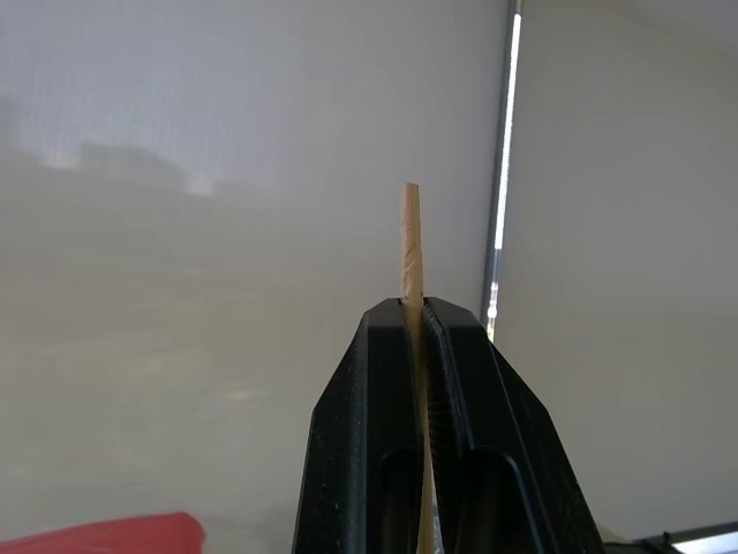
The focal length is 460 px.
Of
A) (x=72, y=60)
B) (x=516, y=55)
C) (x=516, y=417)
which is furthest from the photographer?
(x=516, y=55)

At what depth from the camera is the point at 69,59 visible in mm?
502

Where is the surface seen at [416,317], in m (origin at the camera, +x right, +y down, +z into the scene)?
(0.009, 0.008, 0.089)

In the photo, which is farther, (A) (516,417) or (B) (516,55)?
(B) (516,55)

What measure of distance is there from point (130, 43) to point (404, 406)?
24.09 inches

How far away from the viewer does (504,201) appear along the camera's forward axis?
2.446 ft

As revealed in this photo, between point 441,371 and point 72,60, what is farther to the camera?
point 72,60

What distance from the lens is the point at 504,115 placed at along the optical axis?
746 mm

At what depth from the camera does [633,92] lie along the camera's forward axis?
79.9 centimetres

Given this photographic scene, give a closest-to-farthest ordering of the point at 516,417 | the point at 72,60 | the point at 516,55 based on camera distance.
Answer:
the point at 516,417, the point at 72,60, the point at 516,55

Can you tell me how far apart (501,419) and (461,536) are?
1.8cm

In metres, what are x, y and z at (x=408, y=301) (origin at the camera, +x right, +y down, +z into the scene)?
(0.008, 0.005, 0.093)

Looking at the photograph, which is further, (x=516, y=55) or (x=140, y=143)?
(x=516, y=55)

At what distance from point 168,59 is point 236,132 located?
4.36 inches

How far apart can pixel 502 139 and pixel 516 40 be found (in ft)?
0.535

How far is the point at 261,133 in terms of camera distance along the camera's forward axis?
589 millimetres

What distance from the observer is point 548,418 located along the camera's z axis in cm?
6.5

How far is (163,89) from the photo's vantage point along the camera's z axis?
21.32 inches

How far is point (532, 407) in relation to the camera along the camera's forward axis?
66 mm

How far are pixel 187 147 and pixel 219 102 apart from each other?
0.070 m

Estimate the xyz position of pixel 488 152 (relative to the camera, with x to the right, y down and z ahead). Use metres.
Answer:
(0.192, -0.201, 0.740)

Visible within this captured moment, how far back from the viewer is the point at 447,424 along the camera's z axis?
0.066 m

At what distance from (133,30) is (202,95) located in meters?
0.099
